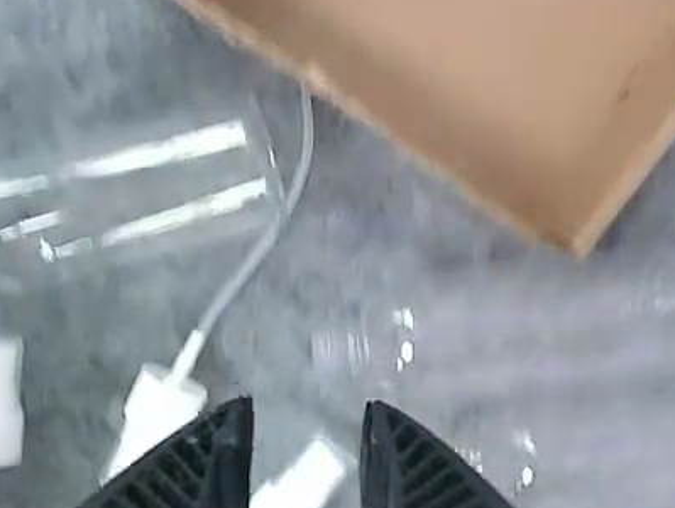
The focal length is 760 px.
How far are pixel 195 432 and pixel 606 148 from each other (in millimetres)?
178

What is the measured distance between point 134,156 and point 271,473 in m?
0.12

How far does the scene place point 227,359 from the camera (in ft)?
0.87

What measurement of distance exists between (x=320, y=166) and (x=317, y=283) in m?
0.04

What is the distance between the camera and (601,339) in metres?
0.26

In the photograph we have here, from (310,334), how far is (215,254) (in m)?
0.04

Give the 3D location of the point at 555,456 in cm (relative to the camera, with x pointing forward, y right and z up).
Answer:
(26.4, 7.7, -7.1)

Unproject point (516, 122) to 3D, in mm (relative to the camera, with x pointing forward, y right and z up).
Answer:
(266, 62, 45)

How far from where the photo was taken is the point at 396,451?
0.386ft

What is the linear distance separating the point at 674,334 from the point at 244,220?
15.3cm

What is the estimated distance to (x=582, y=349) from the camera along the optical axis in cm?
26.3

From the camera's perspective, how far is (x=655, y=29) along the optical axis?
265 mm

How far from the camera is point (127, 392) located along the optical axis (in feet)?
0.87

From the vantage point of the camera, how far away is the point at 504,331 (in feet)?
0.86

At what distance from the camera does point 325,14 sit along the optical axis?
27.3 centimetres

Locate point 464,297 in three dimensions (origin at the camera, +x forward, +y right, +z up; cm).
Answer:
(26.3, 4.4, -1.5)

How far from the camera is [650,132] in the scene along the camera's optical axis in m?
0.22
